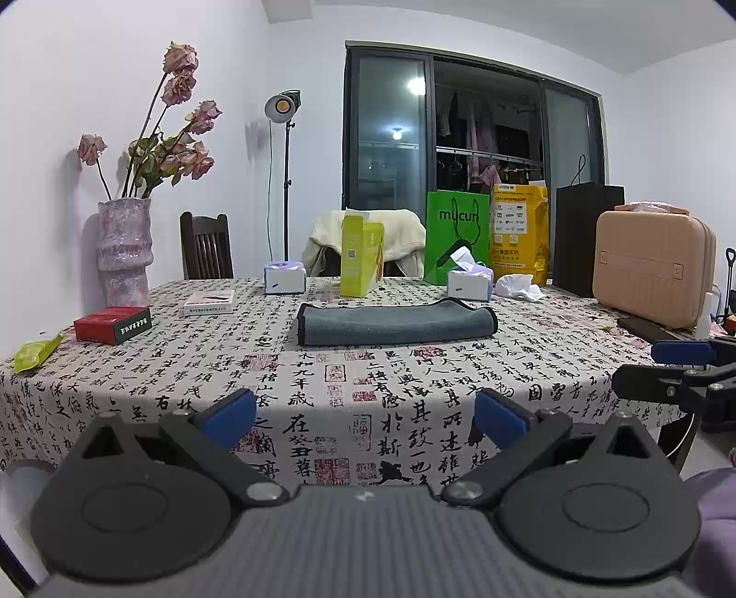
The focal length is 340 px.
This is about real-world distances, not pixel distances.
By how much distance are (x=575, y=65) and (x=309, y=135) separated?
2558 millimetres

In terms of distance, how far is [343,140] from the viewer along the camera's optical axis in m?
2.18

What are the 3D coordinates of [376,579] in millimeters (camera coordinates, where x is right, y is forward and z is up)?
(2, 38, -40)

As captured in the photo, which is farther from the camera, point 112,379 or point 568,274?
point 568,274

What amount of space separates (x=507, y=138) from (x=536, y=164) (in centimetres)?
48.5

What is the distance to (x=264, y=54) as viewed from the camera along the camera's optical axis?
1849 millimetres

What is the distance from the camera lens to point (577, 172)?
8.029 feet

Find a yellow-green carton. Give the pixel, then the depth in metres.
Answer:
(361, 259), 0.751 metres

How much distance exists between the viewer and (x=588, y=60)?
2.12 m

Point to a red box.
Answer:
[113,324]

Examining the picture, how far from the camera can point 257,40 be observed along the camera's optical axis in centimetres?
165.9

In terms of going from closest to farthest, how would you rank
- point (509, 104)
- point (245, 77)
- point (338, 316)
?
1. point (338, 316)
2. point (245, 77)
3. point (509, 104)

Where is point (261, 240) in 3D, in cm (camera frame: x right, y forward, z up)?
(-67.0, 210.4, 42.5)

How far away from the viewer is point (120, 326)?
1.401 feet

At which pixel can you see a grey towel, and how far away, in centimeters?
(396, 321), 49.3 centimeters

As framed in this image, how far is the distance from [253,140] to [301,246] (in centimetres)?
78.3

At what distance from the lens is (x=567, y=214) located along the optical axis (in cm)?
90.5

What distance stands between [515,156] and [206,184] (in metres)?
3.33

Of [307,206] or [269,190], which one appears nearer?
[269,190]

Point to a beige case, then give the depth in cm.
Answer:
[653,266], 51.6 cm

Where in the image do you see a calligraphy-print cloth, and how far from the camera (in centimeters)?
[368, 382], 35.2 centimeters

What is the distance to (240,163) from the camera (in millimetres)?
1738
